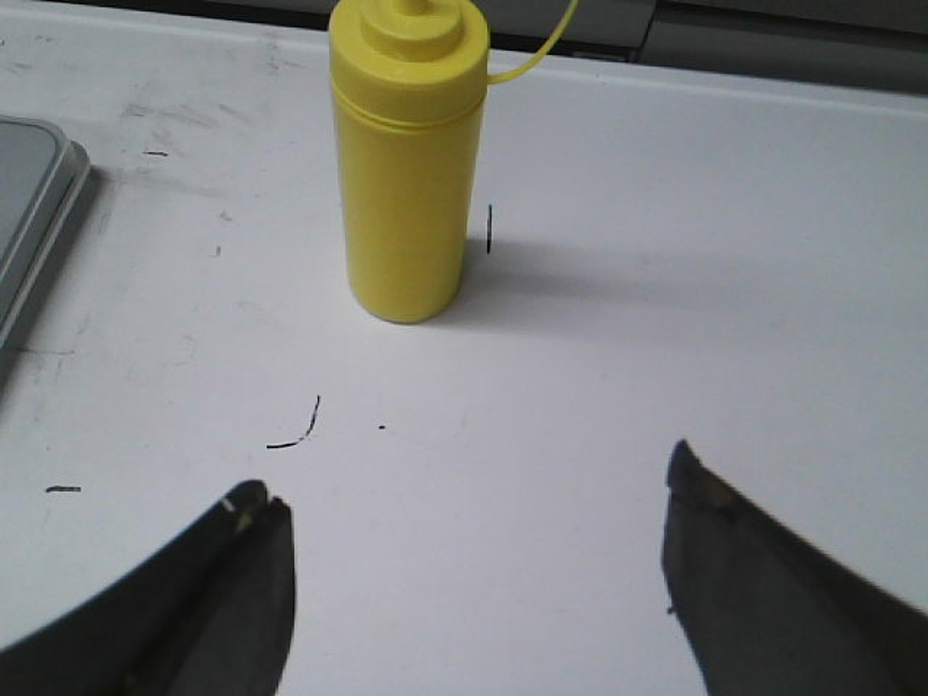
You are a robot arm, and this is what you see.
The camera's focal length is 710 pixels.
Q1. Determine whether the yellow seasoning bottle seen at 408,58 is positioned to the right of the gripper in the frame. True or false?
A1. False.

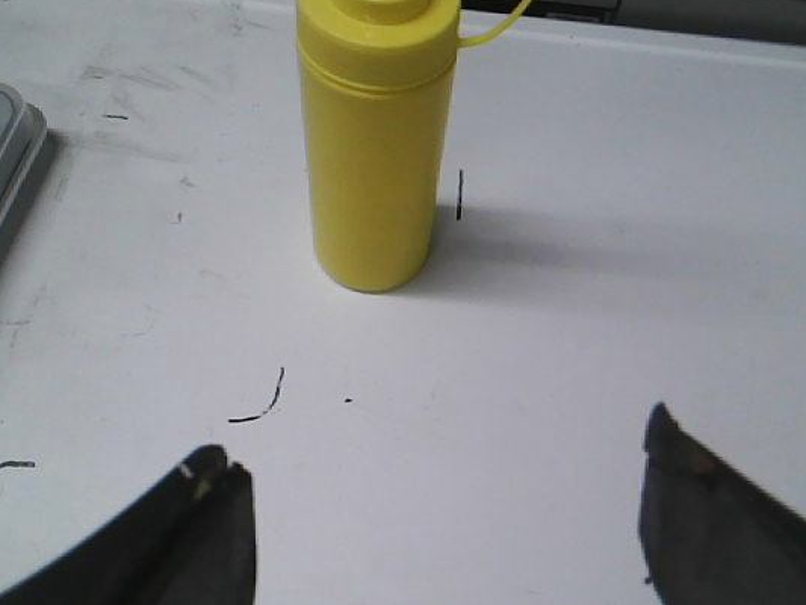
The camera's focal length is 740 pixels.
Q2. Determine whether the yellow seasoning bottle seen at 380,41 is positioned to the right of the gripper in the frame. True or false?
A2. False.

